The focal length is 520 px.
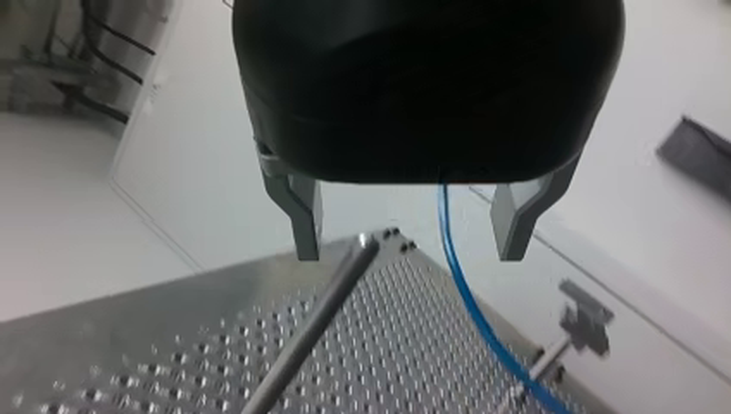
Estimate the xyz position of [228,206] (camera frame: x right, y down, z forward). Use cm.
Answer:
(-39.9, -4.8, 146.0)

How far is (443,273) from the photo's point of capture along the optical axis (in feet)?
2.304

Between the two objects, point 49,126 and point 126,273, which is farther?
point 49,126

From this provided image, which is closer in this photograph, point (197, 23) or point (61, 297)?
point (61, 297)

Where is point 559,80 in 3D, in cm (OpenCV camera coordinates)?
(2.8, -2.1, 7.8)

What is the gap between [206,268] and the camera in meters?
1.516

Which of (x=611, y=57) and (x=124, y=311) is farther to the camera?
(x=124, y=311)

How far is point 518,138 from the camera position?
86 mm

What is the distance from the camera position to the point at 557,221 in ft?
4.239

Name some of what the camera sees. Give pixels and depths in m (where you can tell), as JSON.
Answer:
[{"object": "small grey clip", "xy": [583, 318], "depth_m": 0.464}, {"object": "cable", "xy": [469, 311]}, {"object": "upright post", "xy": [314, 321], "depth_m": 0.240}]

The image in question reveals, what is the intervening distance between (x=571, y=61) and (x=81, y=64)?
2.070 m

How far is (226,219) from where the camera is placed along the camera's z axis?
57.76 inches

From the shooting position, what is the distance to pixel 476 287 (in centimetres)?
116.0

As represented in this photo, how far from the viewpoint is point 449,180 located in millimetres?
95

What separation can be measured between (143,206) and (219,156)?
0.336 m

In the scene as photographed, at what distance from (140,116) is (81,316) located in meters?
1.410

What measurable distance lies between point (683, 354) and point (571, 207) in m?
0.422

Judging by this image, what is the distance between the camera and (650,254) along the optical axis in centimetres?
122.4
